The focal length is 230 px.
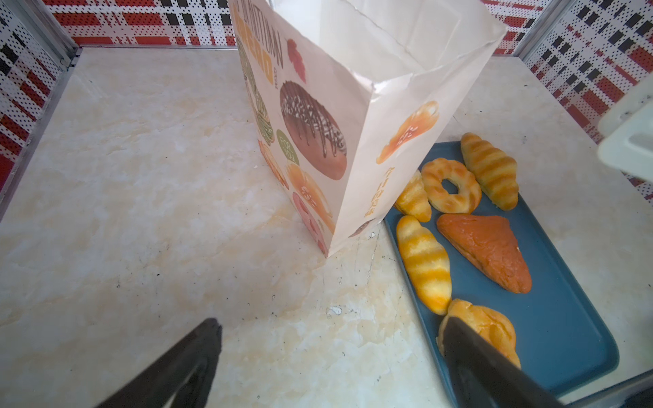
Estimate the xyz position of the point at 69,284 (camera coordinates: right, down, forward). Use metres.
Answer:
(-0.316, 0.094, 0.276)

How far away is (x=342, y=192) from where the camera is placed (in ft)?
0.581

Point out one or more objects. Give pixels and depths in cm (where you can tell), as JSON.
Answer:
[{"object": "smaller croissant", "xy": [413, 197], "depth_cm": 35.4}, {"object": "ring doughnut", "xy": [451, 185]}]

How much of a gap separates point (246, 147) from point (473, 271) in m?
0.416

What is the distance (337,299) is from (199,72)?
1.643 ft

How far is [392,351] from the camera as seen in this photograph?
290mm

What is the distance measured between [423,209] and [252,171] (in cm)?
28.1

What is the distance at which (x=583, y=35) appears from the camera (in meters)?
0.596

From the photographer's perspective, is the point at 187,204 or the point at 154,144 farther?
the point at 154,144

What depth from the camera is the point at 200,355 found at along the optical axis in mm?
83

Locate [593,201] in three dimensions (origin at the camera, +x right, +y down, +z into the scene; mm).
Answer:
(524, 1, 457)

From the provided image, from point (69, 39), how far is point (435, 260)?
80.6 cm

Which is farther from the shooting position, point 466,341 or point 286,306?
point 286,306

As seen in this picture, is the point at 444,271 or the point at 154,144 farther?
the point at 154,144

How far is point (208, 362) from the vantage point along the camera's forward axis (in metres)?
0.089

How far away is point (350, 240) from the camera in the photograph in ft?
1.110

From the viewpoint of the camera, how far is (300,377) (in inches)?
10.41

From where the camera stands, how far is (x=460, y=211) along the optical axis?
0.371m
